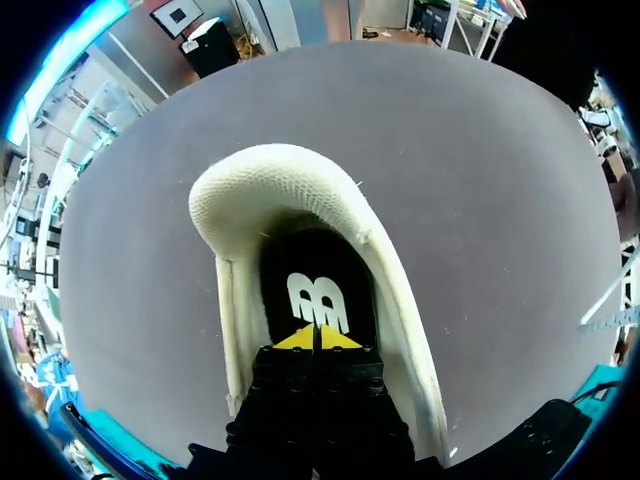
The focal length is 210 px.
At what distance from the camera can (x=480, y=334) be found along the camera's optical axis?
12.8 centimetres

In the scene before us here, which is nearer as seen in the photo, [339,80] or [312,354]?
[312,354]

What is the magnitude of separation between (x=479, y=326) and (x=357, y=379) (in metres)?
0.139

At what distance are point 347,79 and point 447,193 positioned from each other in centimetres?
17.2

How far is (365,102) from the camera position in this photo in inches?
7.11

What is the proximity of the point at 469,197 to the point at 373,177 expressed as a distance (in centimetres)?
9.1

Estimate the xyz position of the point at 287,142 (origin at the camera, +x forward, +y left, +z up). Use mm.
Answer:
(182, 29, 97)

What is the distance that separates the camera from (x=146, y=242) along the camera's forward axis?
18.9 cm

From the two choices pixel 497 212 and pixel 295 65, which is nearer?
pixel 497 212

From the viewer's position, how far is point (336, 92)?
18.8cm

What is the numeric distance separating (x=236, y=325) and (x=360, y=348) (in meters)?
0.050

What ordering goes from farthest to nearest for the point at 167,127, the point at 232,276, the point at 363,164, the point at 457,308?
the point at 167,127 > the point at 363,164 > the point at 457,308 > the point at 232,276

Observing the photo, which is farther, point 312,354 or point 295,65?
point 295,65

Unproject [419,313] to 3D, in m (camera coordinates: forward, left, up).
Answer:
(0.140, -0.076, -0.052)

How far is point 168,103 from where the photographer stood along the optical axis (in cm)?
24.1

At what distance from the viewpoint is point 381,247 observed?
6.3 cm

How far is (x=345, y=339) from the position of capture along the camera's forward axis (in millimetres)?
89

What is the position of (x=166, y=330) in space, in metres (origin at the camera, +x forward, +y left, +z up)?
(0.166, 0.159, -0.090)

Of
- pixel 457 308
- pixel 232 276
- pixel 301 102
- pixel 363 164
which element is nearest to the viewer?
pixel 232 276

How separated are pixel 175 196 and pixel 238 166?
0.654 feet

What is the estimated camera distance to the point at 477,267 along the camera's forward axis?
13.9 centimetres

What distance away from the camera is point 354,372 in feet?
0.218

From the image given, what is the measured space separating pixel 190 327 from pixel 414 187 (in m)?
0.237
